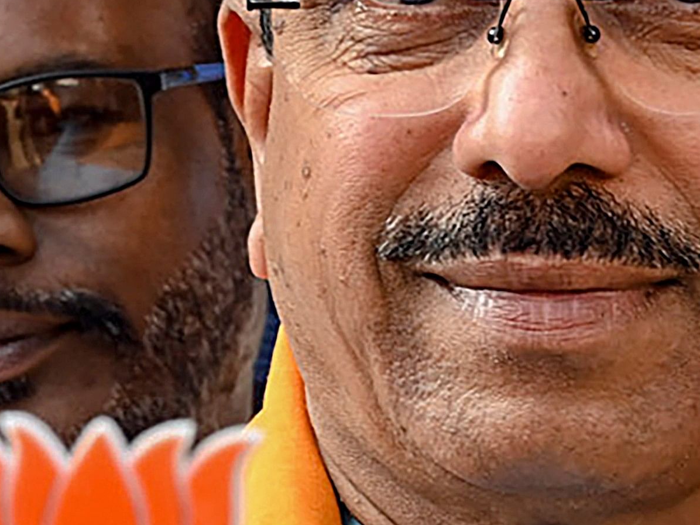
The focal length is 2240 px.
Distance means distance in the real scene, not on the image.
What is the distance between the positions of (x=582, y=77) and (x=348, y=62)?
215mm

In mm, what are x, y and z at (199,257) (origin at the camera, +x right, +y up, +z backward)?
(-168, 5, -2522)

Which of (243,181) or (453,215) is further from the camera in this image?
(243,181)

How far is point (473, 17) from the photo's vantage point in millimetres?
1750

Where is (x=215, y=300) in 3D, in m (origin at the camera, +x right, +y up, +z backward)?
(-0.15, -0.04, -2.55)

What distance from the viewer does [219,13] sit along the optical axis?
7.03ft

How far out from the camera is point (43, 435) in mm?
1264

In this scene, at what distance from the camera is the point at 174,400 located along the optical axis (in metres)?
2.50

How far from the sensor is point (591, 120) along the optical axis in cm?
167

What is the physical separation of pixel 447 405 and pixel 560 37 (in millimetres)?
292

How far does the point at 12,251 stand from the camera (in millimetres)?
2354

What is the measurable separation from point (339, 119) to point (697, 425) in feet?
1.21

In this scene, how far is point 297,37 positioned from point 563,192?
305 millimetres

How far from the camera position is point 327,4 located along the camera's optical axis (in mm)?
1832

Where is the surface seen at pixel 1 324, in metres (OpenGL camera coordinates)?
(-0.36, -0.06, -2.36)

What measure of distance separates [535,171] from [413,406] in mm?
214

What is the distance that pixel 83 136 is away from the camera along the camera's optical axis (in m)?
2.40

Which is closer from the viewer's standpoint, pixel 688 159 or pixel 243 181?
pixel 688 159

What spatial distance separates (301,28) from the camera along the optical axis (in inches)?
73.1

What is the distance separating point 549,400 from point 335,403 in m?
0.22
